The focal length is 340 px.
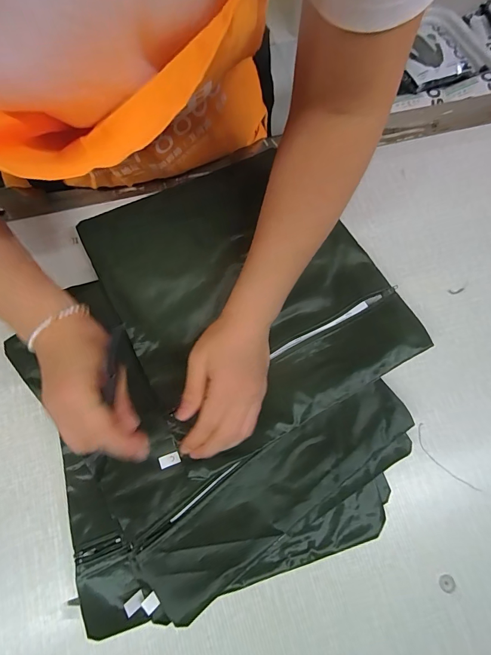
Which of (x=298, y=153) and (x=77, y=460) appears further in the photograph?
(x=77, y=460)

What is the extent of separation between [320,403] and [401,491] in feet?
0.368

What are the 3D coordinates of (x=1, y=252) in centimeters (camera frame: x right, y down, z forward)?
(-20.2, -6.2, 28.3)

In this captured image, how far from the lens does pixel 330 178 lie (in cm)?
27.2

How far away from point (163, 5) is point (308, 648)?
0.453 metres

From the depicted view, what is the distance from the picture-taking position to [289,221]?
0.285m

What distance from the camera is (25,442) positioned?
12.63 inches

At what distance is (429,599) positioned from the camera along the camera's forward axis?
0.298 m

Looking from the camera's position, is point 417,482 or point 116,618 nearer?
point 116,618

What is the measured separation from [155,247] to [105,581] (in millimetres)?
301

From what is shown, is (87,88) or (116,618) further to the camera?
(116,618)

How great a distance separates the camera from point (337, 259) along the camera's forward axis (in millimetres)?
372

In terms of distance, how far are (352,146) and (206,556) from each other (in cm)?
34.8

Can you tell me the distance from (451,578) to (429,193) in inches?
16.15

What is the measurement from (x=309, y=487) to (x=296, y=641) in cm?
12.3

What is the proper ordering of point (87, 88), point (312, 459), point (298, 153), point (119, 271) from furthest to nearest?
point (119, 271)
point (312, 459)
point (298, 153)
point (87, 88)

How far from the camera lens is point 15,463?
12.42 inches

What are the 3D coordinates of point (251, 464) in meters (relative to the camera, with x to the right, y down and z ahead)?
(0.006, 0.126, 0.315)

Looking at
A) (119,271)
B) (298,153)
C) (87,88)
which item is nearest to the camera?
(87,88)

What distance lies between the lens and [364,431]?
0.314 m

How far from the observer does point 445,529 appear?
0.315 meters

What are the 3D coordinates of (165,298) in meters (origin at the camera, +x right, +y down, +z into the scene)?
(-0.082, -0.030, 0.353)

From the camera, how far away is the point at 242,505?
0.991 feet
